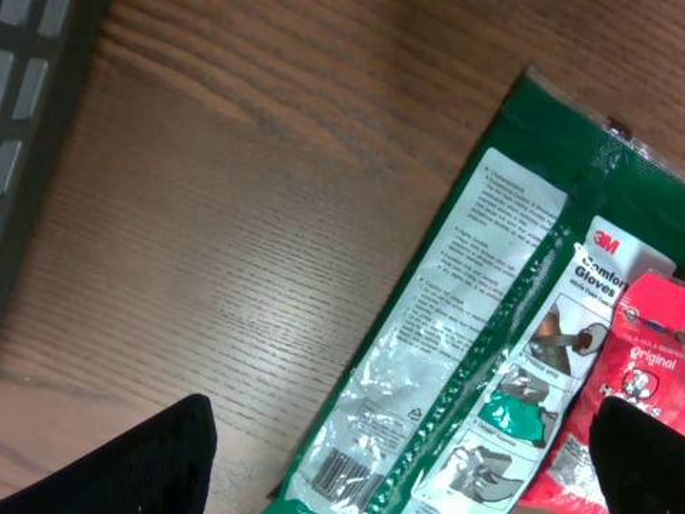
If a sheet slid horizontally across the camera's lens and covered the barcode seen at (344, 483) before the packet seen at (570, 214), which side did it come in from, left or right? Left
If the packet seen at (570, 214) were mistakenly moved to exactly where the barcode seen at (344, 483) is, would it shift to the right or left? Left
